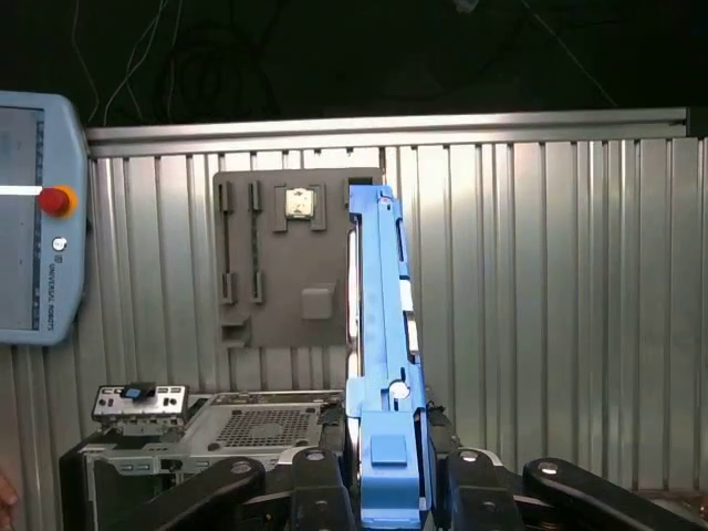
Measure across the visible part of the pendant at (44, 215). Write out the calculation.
Actual span: about 29.4 cm
Edges: (44, 94), (44, 345)
Apparent span = 345 - 94 = 251 px
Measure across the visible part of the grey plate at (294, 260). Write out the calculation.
Actual span: about 22.1 cm
Edges: (296, 169), (302, 347)
Apparent span = sqrt((302 - 296)^2 + (347 - 169)^2) = 178 px
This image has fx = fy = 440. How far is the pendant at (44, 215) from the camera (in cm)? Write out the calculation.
Distance from the camera = focal length * actual span / apparent span = 440 * 29.4 / 251 = 51.5 cm
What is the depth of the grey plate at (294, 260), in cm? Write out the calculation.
Distance from the camera = focal length * actual span / apparent span = 440 * 22.1 / 178 = 54.6 cm
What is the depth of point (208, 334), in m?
0.554
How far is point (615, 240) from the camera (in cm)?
54.8
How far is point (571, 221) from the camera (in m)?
0.547
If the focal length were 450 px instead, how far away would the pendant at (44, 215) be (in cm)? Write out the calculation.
Distance from the camera = focal length * actual span / apparent span = 450 * 29.4 / 251 = 52.7 cm
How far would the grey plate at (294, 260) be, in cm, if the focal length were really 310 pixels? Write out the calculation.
Distance from the camera = focal length * actual span / apparent span = 310 * 22.1 / 178 = 38.5 cm
